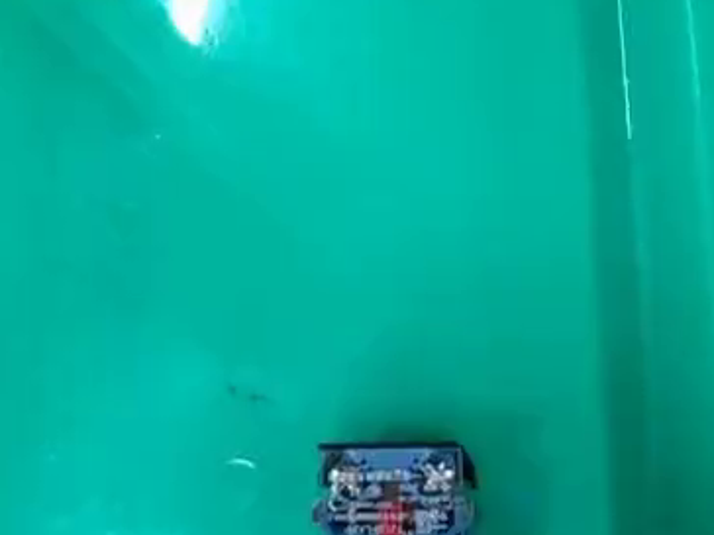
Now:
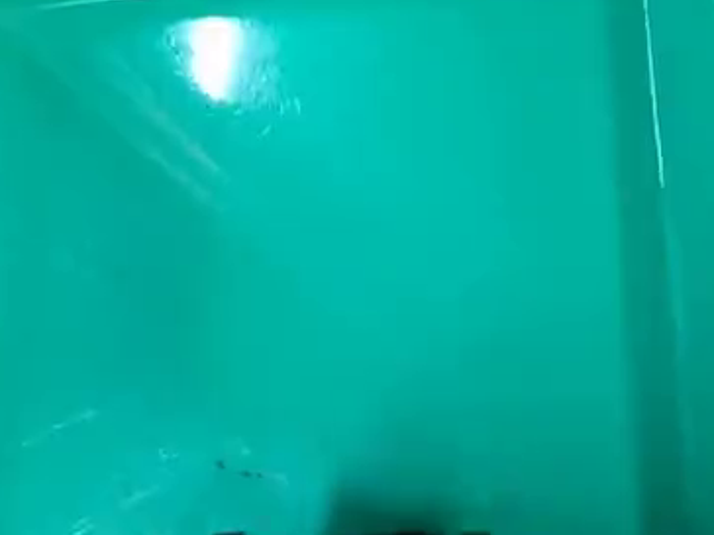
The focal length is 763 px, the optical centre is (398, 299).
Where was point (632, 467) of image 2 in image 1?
[597, 384]
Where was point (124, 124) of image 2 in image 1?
[125, 77]
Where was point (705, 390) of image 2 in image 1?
[660, 314]
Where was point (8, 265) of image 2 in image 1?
[21, 212]
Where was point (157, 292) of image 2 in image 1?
[164, 235]
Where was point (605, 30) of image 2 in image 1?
out of view
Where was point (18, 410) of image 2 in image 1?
[38, 345]
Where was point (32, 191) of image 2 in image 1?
[40, 141]
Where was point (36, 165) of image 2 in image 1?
[43, 117]
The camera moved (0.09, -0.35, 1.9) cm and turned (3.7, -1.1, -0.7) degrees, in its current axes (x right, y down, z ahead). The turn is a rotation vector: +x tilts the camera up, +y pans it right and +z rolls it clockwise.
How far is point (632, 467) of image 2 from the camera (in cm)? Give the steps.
Same point in image 1: (597, 384)
Lens distortion: small
Corrected for the turn = (597, 384) rotated by (-3.7, 1.1, 0.7) degrees = (613, 437)
Shift in y = 437 - 467 = -30 px
Pixels from centre = 437 - 299 = 138 px
Depth = (focal length * move down - pixels from centre * move ahead) / shift = (763 * (-0.35) - 138 * 1.9) / (-30) = (-267.05 - 262.2) / (-30) = -529.25 / (-30) = 17.6 cm
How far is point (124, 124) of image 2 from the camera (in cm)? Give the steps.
Same point in image 1: (125, 77)
Lens distortion: small
Corrected for the turn = (125, 77) rotated by (-3.7, 1.1, 0.7) degrees = (148, 128)
Shift in x = 148 - 124 = 24 px
Pixels from centre = 148 - 398 = -250 px
Depth = (focal length * move right - pixels from centre * move ahead) / shift = (763 * 0.09 - (-250) * 1.9) / 24 = (68.67 - (-475)) / 24 = 543.67 / 24 = 22.7 cm
